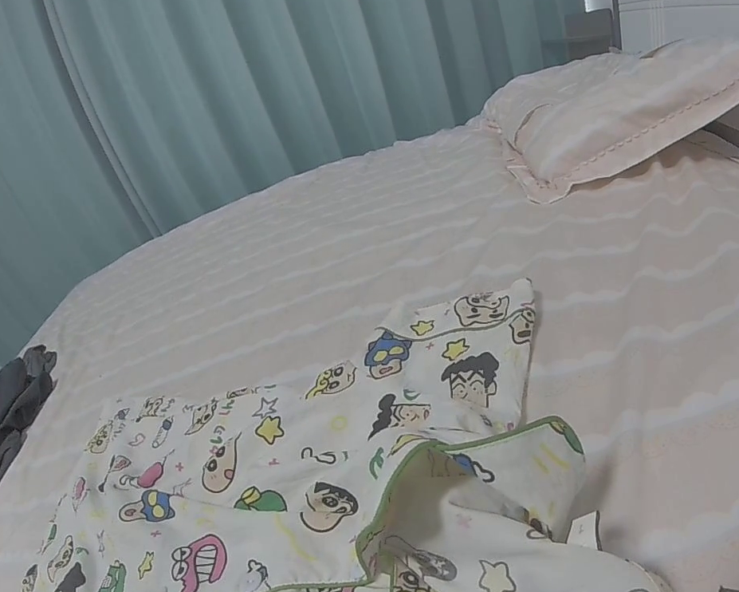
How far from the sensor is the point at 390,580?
182 mm

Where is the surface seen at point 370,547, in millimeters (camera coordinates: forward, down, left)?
(179, 119, 6)

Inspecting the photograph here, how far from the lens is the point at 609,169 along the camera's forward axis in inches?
20.19

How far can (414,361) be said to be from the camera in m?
0.332

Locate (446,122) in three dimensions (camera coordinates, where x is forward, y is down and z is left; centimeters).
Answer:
(145.5, -62.2, -24.0)

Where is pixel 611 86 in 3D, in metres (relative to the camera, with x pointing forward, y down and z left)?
(0.534, -0.336, -0.330)

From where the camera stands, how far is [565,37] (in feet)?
3.918

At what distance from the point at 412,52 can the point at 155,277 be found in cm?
102.2

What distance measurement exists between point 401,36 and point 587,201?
1121mm

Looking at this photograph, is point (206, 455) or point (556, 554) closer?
point (556, 554)

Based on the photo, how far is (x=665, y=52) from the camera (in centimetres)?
51.1

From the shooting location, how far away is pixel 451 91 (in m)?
1.416

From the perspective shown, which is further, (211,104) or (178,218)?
(178,218)

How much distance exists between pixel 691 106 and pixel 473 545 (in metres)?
0.640

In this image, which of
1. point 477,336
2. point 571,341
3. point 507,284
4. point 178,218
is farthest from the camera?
point 178,218

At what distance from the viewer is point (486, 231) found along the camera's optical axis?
1.637 ft

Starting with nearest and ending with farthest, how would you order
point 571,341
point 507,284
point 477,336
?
point 571,341, point 477,336, point 507,284

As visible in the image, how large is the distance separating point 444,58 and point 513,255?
3.957 feet

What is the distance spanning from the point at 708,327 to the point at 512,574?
0.244 meters

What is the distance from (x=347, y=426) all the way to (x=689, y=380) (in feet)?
0.824

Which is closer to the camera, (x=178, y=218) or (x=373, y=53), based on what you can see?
(x=373, y=53)

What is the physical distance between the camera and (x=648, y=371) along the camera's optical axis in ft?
0.774

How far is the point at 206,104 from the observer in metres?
1.473
